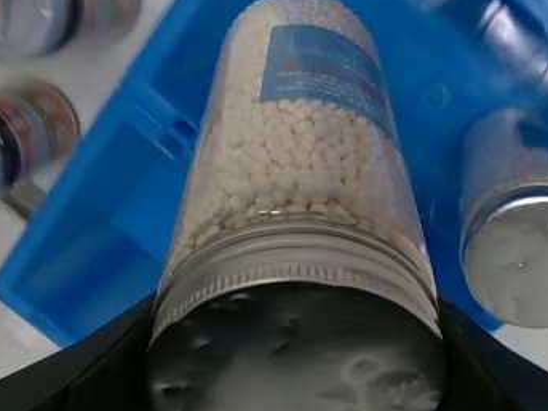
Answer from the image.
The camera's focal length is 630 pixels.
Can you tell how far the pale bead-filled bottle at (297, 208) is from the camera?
12.3 cm
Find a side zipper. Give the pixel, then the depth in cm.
side zipper not visible
